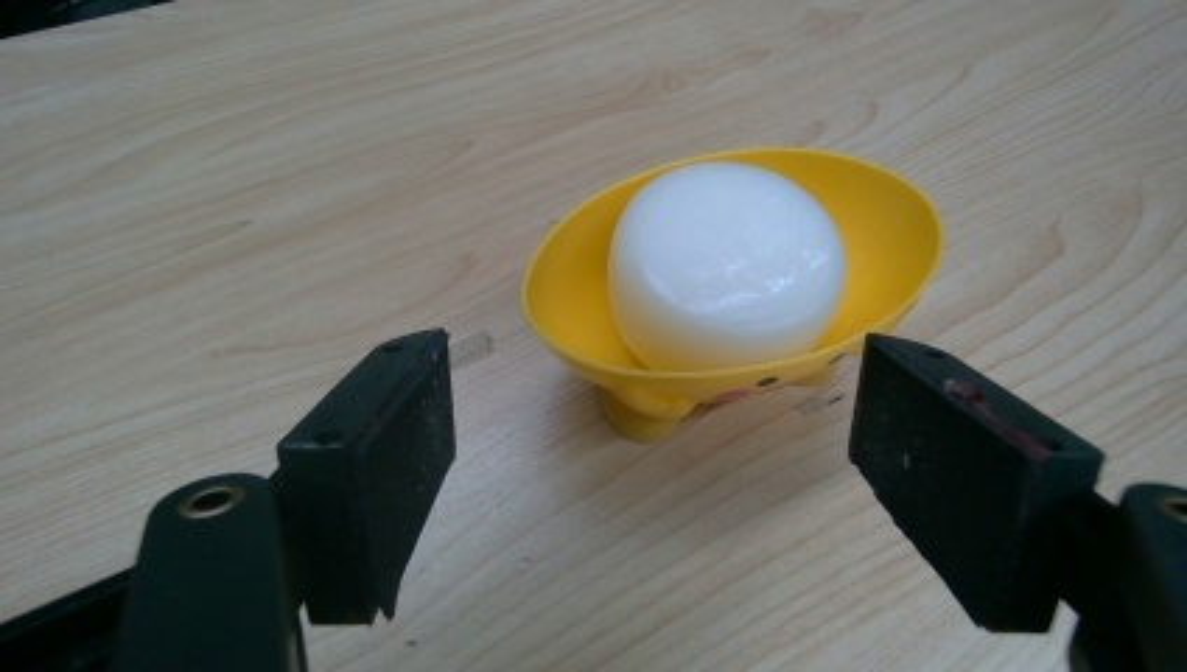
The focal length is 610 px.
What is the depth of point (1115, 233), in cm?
25.3
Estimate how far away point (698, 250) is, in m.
0.161
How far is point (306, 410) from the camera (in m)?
0.204
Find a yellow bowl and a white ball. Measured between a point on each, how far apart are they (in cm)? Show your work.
Yellow bowl: at (883, 217), depth ≈ 19.2 cm
White ball: at (726, 250), depth ≈ 16.0 cm
Gap across the image ≈ 5.9 cm
Depth gap = 19.2 − 16.0 = 3.2 cm
Total distance = √(gap across the image² + depth gap²) = √(5.9² + 3.2²) = 6.7 cm
